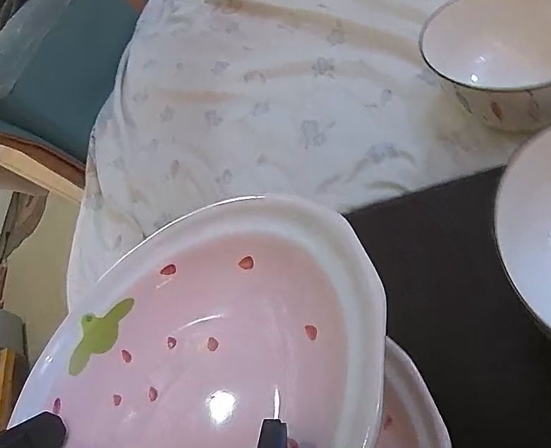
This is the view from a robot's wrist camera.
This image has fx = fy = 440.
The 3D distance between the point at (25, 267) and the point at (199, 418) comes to 83.6 inches.
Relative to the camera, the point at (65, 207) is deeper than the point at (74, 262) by 53.7 inches.
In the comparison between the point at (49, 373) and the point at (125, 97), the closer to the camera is the point at (49, 373).
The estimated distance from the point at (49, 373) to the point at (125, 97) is 17.8 inches.
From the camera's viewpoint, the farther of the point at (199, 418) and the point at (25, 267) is the point at (25, 267).
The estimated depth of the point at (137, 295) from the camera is 7.4 inches.
